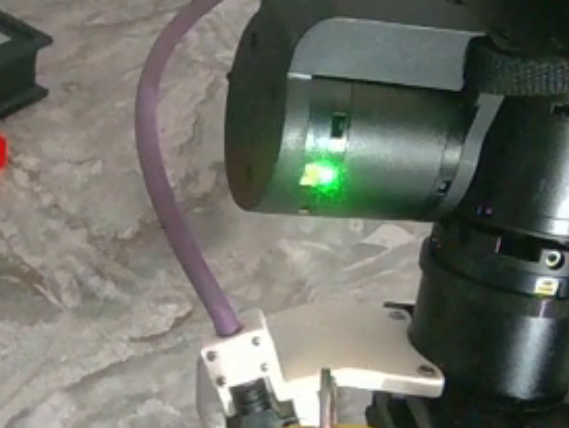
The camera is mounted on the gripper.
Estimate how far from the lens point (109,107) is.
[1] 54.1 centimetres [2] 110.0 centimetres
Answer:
[1]
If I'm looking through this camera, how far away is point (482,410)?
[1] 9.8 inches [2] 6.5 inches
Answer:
[1]
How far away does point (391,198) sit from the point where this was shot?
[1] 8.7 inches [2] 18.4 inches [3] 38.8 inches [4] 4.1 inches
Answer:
[1]
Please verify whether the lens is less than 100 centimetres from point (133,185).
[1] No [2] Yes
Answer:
[2]
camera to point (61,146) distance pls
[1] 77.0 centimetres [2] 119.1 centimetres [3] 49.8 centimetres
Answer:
[3]
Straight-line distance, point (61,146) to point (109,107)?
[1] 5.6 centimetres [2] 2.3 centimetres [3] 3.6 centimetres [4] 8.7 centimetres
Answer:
[1]
